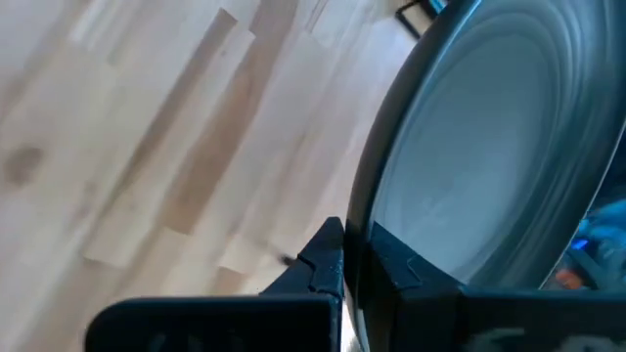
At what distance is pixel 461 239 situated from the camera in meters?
0.161

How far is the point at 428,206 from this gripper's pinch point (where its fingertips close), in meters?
0.050

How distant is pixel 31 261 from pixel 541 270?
391 mm

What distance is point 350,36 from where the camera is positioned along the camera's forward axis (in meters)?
0.432

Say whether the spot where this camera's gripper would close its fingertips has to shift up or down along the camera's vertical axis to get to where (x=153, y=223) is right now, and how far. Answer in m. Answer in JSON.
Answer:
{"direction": "down", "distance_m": 0.029}

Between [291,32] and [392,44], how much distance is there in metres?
0.173

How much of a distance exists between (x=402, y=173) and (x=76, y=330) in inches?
13.22

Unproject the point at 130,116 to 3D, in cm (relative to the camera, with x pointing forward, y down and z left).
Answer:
(29.8, -5.6, 17.9)

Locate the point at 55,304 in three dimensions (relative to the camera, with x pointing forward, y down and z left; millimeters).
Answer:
(279, 114, 235)

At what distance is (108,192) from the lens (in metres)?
0.293

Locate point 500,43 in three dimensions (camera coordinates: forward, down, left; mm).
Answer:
(126, -53, -72)

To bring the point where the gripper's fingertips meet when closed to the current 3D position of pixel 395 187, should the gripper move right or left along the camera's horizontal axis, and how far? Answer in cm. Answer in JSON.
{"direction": "right", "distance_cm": 1.9}

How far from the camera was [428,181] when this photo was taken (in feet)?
0.457

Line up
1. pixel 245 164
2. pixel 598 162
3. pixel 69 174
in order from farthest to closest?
pixel 245 164
pixel 69 174
pixel 598 162

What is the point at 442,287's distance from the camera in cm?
6.0

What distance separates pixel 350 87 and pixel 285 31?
11.6 centimetres

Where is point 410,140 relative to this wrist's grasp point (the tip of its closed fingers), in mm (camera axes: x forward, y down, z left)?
(15, -33, -25)

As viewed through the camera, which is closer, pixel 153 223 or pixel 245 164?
pixel 153 223

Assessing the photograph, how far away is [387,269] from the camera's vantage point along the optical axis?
0.069 meters

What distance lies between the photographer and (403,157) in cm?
12.5

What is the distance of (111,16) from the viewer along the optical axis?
0.283 meters

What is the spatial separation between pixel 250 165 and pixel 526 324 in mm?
350

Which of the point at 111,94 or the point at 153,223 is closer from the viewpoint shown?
the point at 111,94

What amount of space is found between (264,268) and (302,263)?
13.33 inches

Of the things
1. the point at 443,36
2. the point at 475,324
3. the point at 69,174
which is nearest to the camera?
the point at 475,324

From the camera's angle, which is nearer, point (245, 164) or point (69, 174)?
point (69, 174)

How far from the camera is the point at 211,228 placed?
13.80 inches
